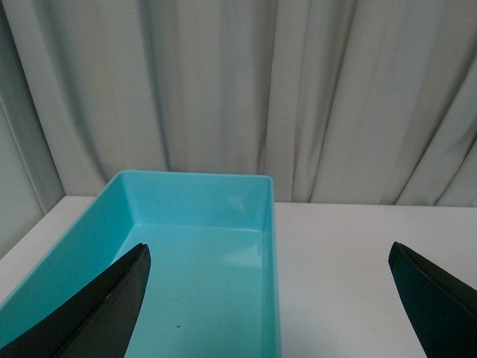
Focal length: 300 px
[request] How far is the turquoise rectangular bin located at (206, 225) beyond where the jaws currently end, along the gripper axis? I need it in inches. Say it as you would aloud.
[reply] Thirteen inches
